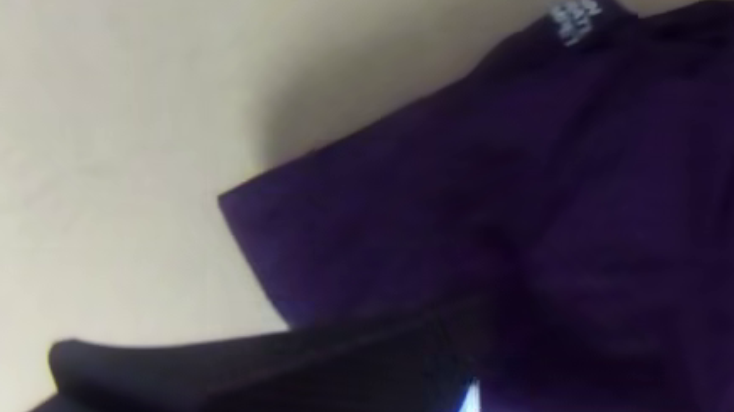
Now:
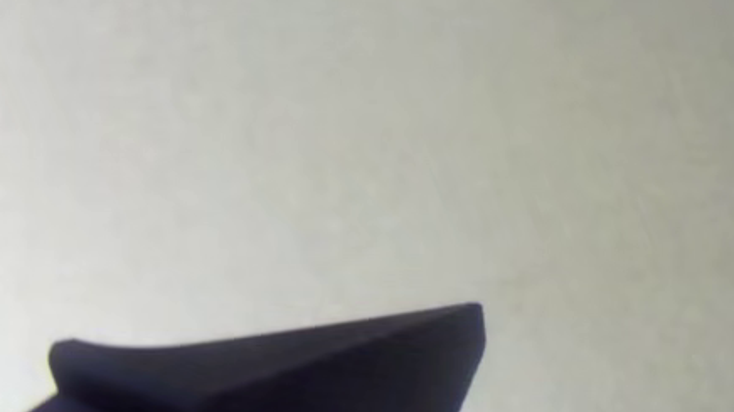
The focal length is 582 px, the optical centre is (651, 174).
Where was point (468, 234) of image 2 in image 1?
hidden
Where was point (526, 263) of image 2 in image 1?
hidden
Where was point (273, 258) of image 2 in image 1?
out of view
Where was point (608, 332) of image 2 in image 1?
out of view
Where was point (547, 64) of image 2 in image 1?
hidden
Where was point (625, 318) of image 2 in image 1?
out of view
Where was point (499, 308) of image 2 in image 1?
out of view
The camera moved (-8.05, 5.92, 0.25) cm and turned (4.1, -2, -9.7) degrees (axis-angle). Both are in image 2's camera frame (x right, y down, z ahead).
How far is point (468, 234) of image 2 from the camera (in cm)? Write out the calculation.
In image 1: hidden, so can't triangulate
Depth by eye ≈ 20.9 cm
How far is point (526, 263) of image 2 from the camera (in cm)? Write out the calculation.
In image 1: hidden, so can't triangulate
Depth by eye ≈ 21.9 cm
